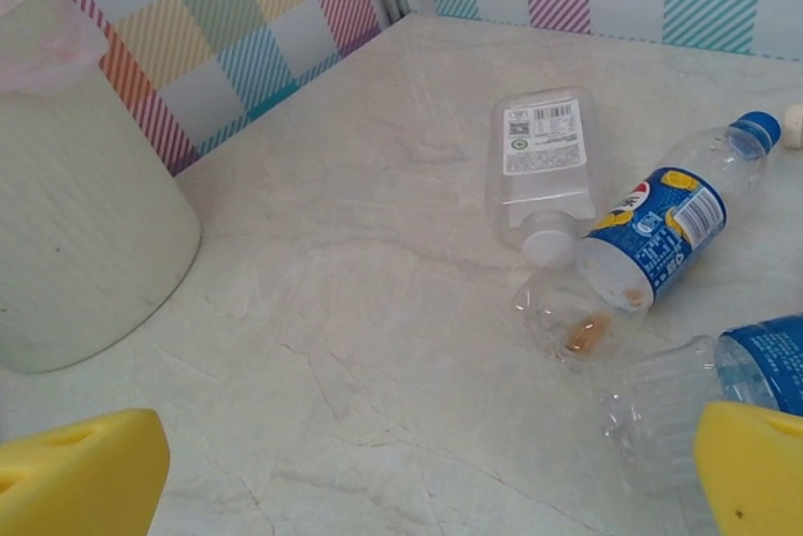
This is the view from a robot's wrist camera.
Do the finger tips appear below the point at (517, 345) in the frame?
yep

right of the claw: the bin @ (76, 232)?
nope

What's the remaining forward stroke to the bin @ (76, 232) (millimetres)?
287 mm

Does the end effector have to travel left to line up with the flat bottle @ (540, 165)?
nope

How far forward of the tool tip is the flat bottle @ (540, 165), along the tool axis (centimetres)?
30.1 cm

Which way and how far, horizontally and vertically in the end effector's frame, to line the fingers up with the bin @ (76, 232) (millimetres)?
left by 263 mm / down by 102 mm

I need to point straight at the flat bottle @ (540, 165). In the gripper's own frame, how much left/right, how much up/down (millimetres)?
right by 85 mm / down by 53 mm

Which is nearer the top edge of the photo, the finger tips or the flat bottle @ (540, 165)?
the flat bottle @ (540, 165)

